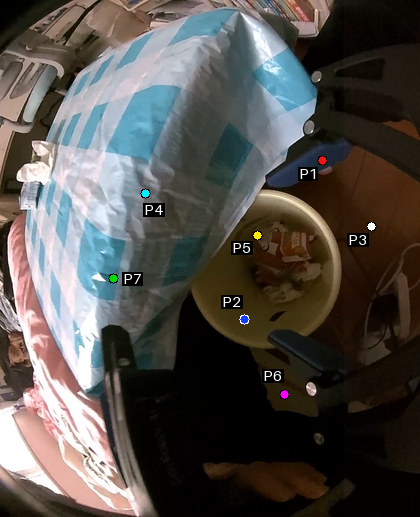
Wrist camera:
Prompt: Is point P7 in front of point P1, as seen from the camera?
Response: no

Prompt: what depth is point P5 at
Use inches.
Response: 16.9 inches

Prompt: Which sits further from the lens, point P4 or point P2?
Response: point P2

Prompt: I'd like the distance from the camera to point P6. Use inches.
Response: 15.9 inches

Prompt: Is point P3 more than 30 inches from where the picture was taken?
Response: no

